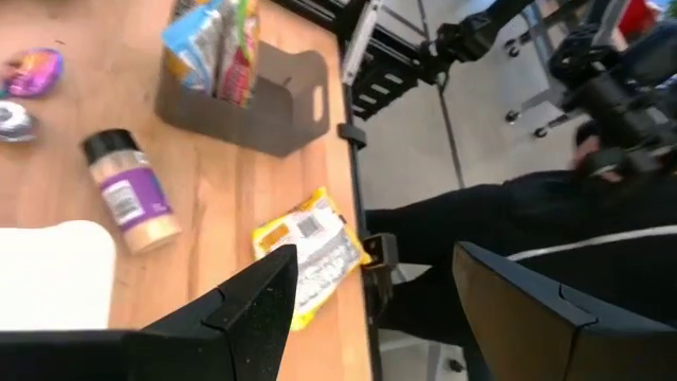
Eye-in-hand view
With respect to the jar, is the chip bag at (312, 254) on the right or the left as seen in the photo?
right

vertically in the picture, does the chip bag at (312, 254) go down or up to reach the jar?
up

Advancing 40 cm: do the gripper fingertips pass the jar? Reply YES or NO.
YES

